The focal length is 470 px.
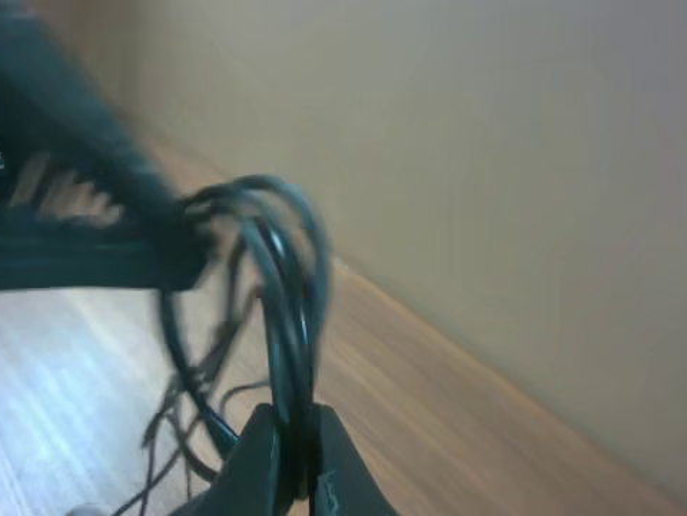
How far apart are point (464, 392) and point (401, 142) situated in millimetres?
332

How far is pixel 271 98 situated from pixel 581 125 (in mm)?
449

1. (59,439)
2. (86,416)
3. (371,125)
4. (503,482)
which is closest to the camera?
(59,439)

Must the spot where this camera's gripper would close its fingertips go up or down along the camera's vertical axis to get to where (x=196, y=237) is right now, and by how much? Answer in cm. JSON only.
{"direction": "up", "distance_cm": 4.1}

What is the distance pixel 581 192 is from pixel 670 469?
1.079 ft

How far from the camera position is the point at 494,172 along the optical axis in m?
0.579

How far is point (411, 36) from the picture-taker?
22.98 inches

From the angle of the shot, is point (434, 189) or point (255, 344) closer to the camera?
point (255, 344)

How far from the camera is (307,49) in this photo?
677 millimetres

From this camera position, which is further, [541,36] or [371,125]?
[371,125]

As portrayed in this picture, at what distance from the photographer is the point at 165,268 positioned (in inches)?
5.00

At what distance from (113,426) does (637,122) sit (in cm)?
58.2

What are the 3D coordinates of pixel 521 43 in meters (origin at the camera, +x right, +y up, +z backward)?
(0.191, 0.232, -0.520)

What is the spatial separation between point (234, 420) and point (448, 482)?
224mm

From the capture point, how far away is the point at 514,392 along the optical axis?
61.7cm

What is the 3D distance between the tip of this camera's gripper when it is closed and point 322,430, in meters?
0.019

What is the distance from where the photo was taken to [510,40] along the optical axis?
0.525 meters

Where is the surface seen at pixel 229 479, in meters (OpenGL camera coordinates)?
(-0.015, -0.030, -0.061)

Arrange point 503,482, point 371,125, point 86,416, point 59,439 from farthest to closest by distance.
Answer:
point 371,125, point 503,482, point 86,416, point 59,439

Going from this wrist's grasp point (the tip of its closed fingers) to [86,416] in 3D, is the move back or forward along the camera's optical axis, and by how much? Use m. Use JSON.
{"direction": "forward", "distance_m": 0.311}

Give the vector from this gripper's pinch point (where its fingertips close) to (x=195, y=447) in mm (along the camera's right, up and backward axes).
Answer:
(-127, -141, -322)

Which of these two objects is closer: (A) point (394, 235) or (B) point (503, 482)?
(B) point (503, 482)

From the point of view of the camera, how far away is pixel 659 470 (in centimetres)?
56.6

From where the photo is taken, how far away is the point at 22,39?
0.101 m

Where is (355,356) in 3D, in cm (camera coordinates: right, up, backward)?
(1.4, -12.2, -58.1)

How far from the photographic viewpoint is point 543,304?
59.3cm

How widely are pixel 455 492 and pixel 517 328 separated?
0.767 feet
